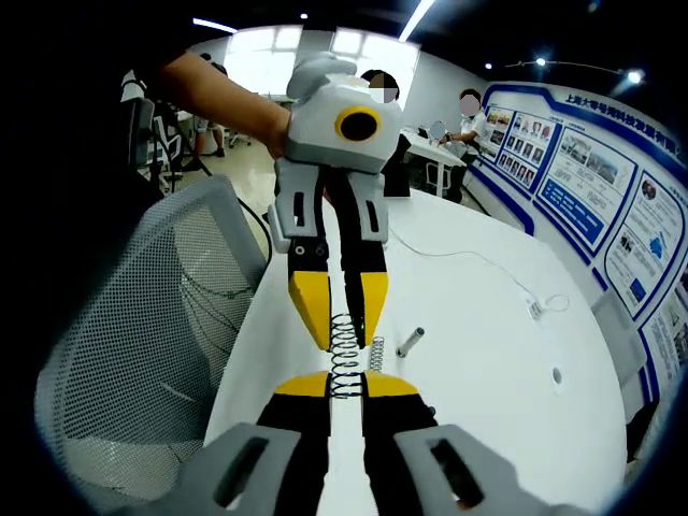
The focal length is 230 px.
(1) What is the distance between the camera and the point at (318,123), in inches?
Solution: ~4.6 in
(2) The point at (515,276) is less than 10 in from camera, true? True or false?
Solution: false
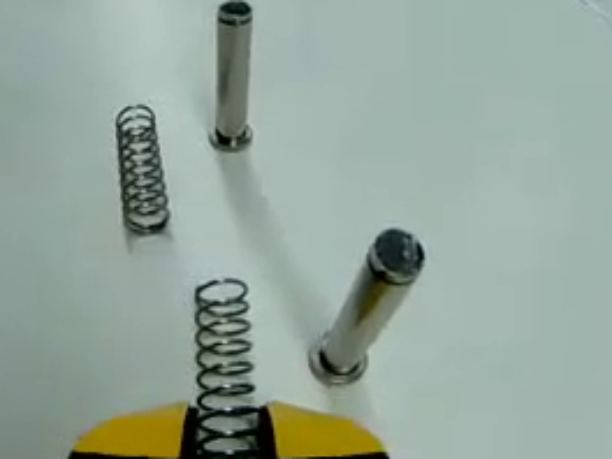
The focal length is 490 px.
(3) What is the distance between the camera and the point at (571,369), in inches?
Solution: ~5.8 in
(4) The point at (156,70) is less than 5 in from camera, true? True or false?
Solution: false
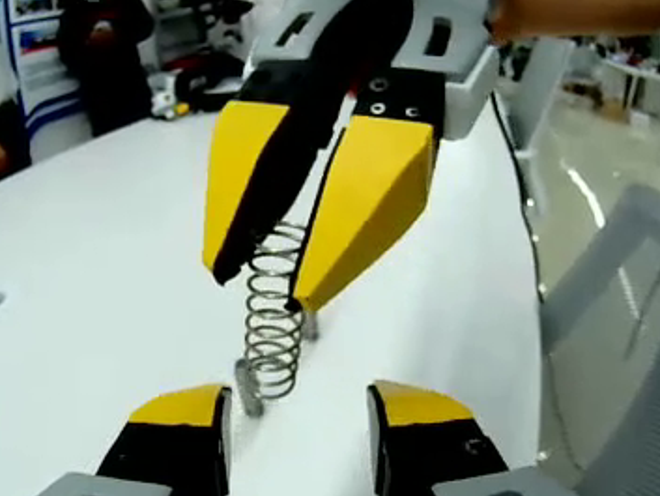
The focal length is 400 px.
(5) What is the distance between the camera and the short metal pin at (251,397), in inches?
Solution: ~10.6 in
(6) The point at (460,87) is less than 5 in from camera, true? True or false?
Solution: true
